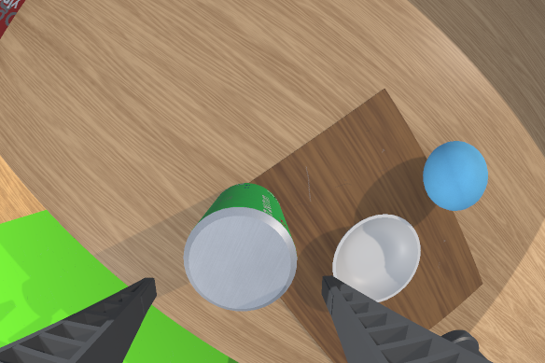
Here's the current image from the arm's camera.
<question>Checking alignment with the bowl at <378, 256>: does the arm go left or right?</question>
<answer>Right, as far as I can tell.</answer>
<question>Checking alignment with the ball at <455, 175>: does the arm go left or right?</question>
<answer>Right, as far as I can tell.</answer>
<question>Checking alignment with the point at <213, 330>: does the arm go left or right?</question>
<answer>Left, as far as I can tell.</answer>
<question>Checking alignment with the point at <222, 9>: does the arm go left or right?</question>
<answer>Left, as far as I can tell.</answer>
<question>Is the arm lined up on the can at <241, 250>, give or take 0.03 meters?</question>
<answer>yes</answer>
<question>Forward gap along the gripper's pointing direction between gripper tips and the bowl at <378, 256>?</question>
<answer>Something like 12.8 centimeters.</answer>
